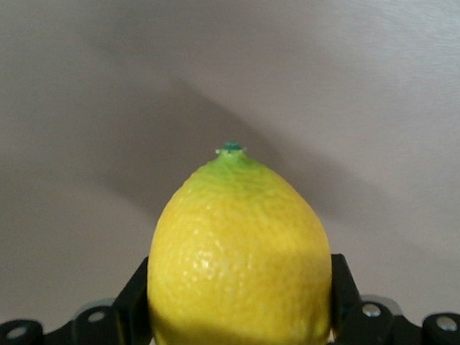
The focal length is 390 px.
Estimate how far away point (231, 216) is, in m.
0.110
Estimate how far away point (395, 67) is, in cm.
16.2
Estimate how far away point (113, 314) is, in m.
0.112
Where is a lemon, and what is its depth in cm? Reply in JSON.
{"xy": [240, 263], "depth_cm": 10.3}
